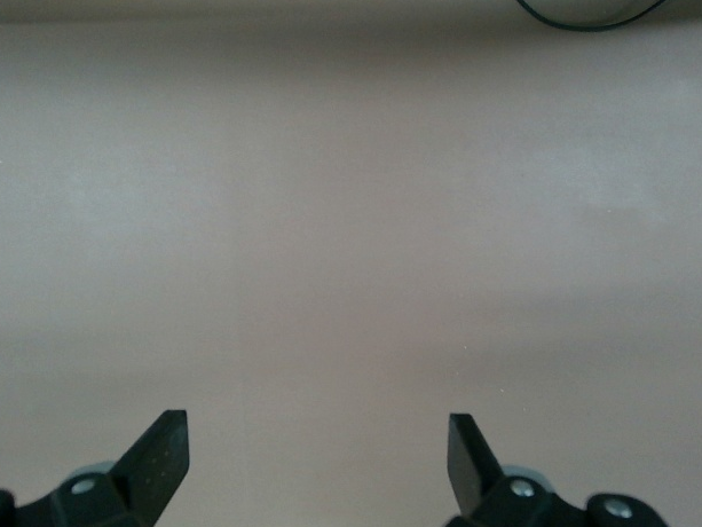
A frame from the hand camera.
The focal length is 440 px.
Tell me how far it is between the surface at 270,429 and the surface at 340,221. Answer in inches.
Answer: Around 11.4 inches.
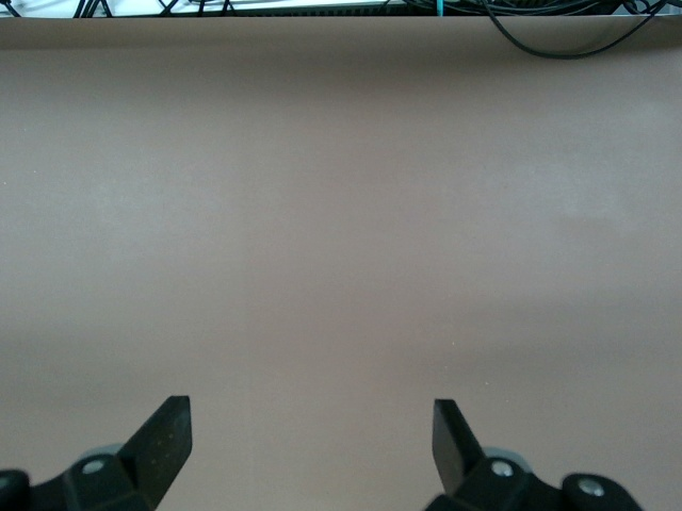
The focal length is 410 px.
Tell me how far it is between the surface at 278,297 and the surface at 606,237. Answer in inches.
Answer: Around 19.1 inches.
